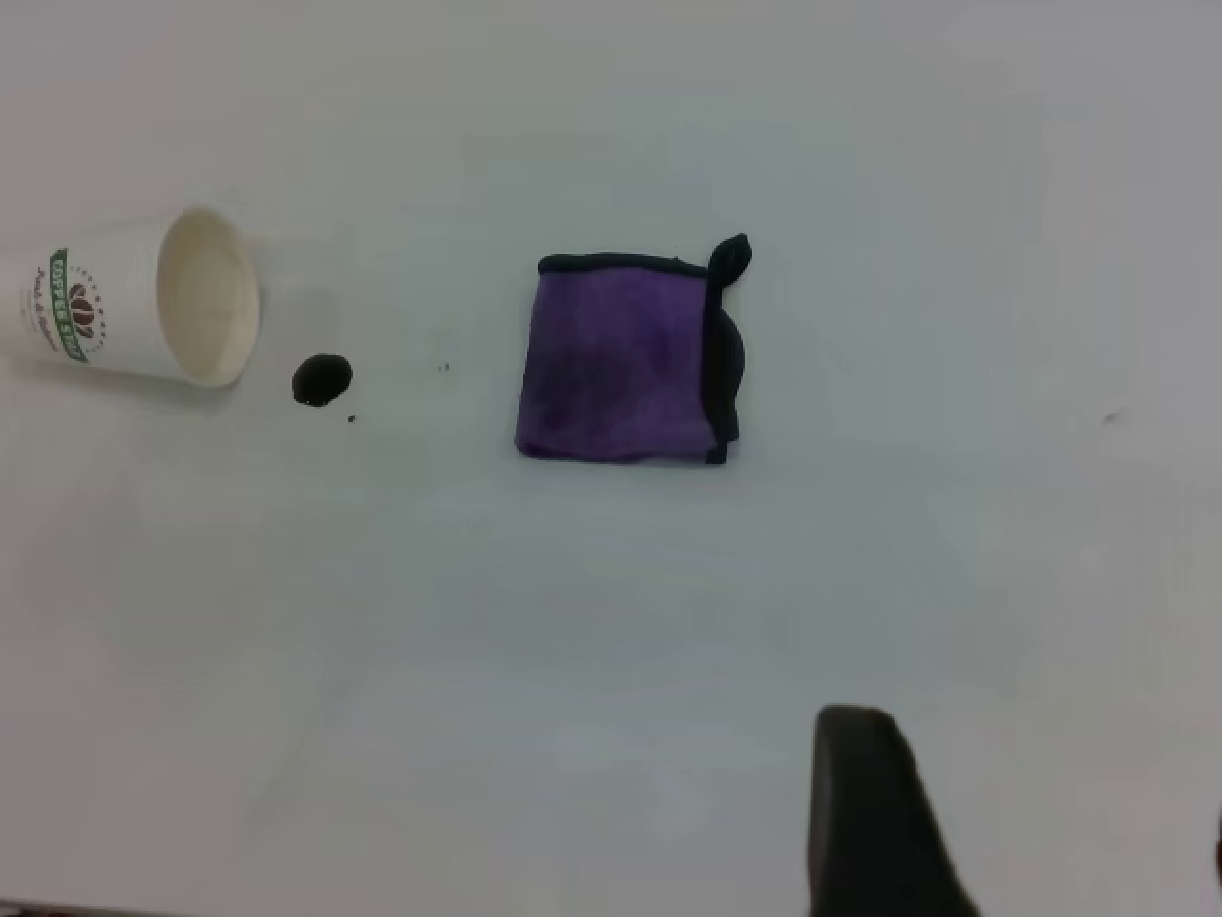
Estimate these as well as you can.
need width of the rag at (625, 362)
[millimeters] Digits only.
111

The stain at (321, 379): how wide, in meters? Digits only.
0.031

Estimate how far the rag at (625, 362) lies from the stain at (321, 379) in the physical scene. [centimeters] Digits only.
16.1

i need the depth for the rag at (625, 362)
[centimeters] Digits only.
58.6

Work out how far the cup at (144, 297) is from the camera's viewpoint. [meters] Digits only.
0.560

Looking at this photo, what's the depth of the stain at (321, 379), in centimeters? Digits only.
61.0

